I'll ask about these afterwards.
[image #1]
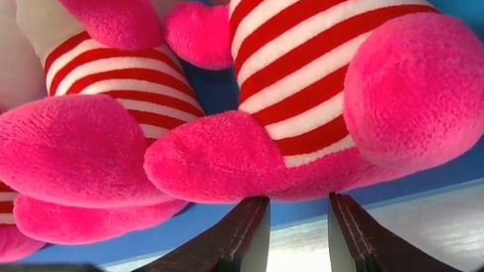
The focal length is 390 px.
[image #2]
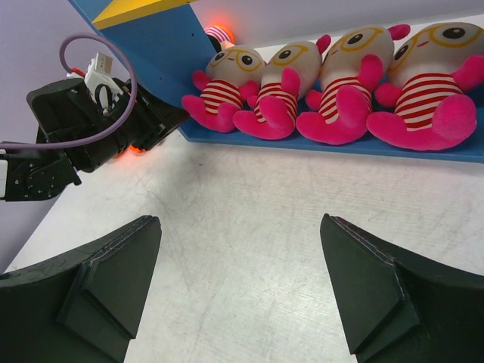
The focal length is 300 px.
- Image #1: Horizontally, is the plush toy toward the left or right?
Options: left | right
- right
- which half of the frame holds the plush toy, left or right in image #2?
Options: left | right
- right
